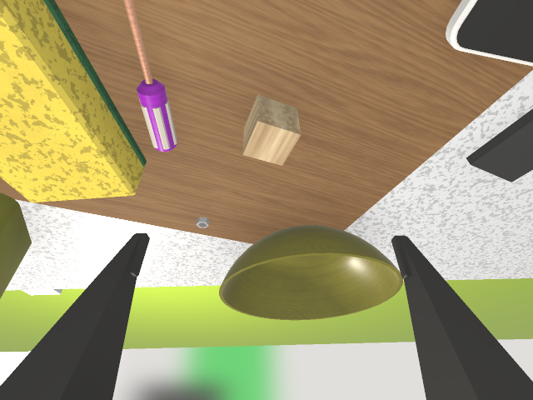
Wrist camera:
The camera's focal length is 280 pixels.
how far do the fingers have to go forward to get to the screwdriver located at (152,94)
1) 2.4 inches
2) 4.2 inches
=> 1) 2.4 inches
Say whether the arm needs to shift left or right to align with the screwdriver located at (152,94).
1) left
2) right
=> 1) left
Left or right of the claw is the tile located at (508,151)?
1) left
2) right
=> 2) right
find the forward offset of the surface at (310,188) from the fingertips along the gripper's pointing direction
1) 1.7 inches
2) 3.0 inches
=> 2) 3.0 inches
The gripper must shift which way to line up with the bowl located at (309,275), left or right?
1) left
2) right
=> 2) right
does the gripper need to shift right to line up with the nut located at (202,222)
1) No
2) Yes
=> 1) No
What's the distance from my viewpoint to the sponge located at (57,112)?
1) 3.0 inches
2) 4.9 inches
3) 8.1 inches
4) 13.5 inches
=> 2) 4.9 inches
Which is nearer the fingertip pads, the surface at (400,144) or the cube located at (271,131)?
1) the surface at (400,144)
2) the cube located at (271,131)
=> 2) the cube located at (271,131)
